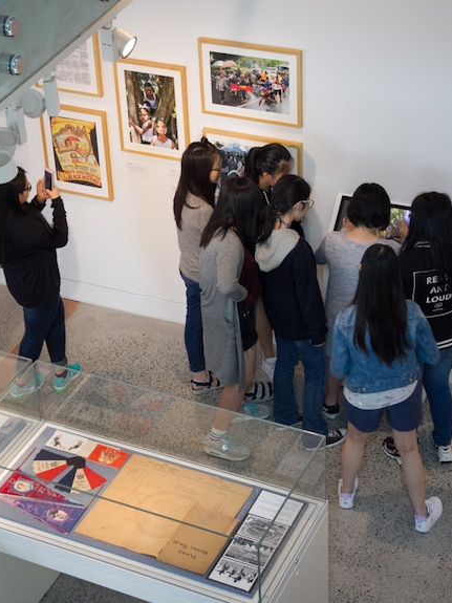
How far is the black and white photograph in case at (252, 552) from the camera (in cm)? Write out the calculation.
Edges: (227, 547), (270, 560)
Physical size ≈ 17.8 cm
Apparent size = √((270 − 227)² + (560 − 547)²) = 45 px
Focal length ≈ 1040 px
Depth = focal length × physical size ÷ apparent size = 1040 × 17.8 ÷ 45 = 411.4 cm
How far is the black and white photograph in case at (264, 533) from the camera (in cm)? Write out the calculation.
Edges: (241, 525), (283, 538)
Physical size ≈ 17.9 cm
Apparent size = √((283 − 241)² + (538 − 525)²) = 44 px
Depth = focal length × physical size ÷ apparent size = 1040 × 17.9 ÷ 44 = 423.1 cm
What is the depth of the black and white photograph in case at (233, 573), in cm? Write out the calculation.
Edges: (214, 566), (256, 580)
Physical size ≈ 17.6 cm
Apparent size = √((256 − 214)² + (580 − 566)²) = 44 px
Depth = focal length × physical size ÷ apparent size = 1040 × 17.6 ÷ 44 = 416.0 cm
